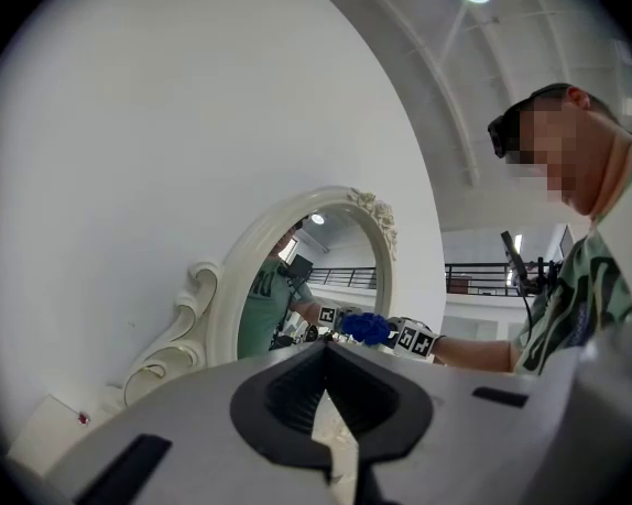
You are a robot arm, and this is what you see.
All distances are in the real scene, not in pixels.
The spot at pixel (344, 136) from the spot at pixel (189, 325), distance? Just about 63.9 cm.
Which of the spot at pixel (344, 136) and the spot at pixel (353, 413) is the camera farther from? Probably the spot at pixel (344, 136).
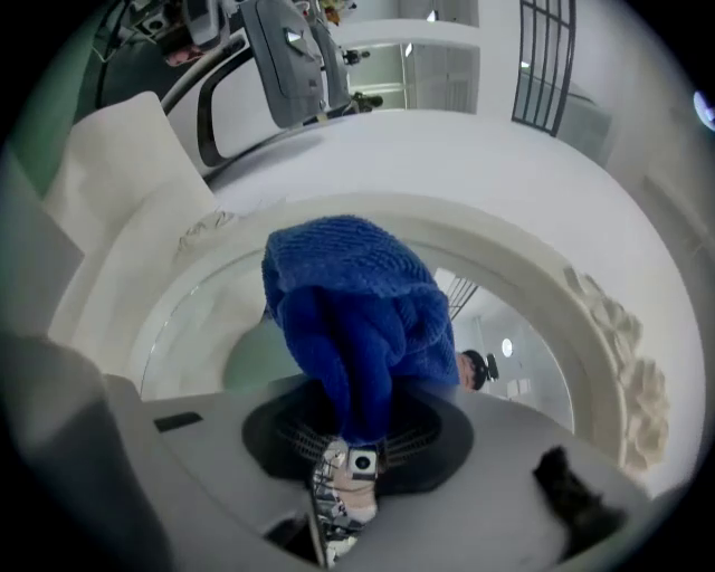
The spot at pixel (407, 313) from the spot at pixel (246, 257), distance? Just about 24.3 cm.
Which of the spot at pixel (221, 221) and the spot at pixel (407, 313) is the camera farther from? Probably the spot at pixel (221, 221).
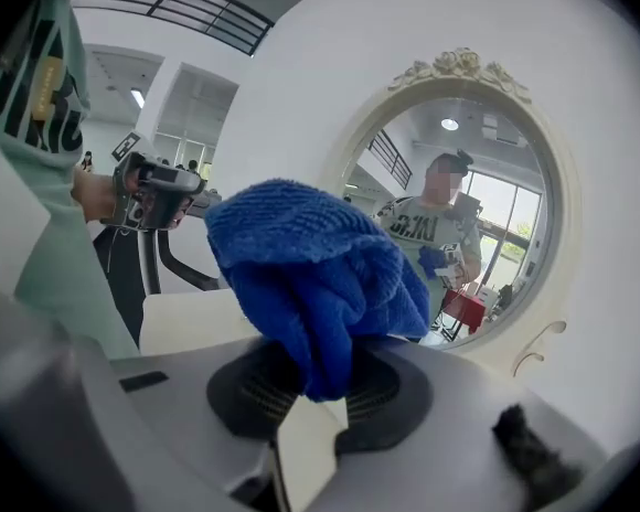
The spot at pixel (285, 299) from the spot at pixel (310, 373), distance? Just about 4.4 cm.
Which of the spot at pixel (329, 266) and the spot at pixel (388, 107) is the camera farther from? Probably the spot at pixel (388, 107).
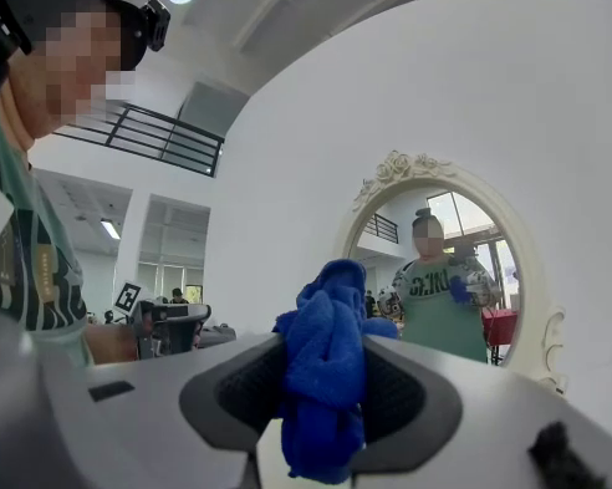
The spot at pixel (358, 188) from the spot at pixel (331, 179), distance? Just about 14.5 cm.
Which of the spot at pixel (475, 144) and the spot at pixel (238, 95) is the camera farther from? Probably the spot at pixel (238, 95).
